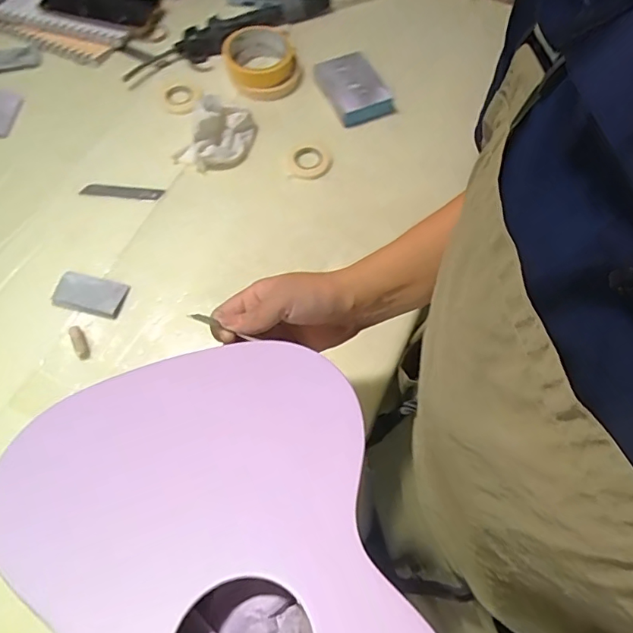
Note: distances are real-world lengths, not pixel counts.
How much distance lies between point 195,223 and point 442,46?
462mm

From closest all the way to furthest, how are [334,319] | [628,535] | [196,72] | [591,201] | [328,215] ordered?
1. [628,535]
2. [591,201]
3. [334,319]
4. [328,215]
5. [196,72]

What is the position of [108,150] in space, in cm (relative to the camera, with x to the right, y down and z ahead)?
(-26.2, -20.8, 62.6)

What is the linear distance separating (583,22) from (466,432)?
6.66 inches

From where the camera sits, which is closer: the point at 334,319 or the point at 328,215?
the point at 334,319

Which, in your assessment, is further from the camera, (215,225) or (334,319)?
(215,225)

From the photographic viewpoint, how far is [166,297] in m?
0.548

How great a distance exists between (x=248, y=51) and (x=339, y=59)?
0.122 meters

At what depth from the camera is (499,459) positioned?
0.695 feet

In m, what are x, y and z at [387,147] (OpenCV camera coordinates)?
(0.089, -0.211, 0.621)

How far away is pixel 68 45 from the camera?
681 mm

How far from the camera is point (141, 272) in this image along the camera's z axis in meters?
0.558

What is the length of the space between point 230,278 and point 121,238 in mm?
141

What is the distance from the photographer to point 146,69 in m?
0.663

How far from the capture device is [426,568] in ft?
1.697

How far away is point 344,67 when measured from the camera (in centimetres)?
64.7

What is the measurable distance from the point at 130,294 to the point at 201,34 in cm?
39.2

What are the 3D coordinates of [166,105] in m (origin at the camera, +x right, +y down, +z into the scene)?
(-0.196, -0.275, 0.651)

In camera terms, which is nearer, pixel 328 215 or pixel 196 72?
pixel 328 215

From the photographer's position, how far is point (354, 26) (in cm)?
71.1

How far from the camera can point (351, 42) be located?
712 millimetres

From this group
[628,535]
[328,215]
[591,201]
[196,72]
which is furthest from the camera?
[196,72]
